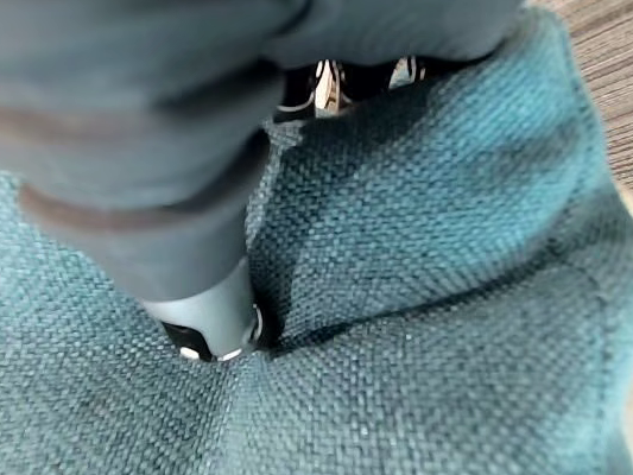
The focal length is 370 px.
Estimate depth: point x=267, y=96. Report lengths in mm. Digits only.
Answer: 64
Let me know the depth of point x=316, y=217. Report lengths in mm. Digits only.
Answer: 100
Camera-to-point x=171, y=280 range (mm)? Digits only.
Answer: 71
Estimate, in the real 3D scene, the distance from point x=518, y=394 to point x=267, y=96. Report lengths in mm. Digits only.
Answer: 76
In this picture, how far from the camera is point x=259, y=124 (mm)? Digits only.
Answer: 65
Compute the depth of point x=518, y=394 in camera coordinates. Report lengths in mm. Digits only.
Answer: 80
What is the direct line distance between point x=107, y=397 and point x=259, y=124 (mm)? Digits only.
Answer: 82
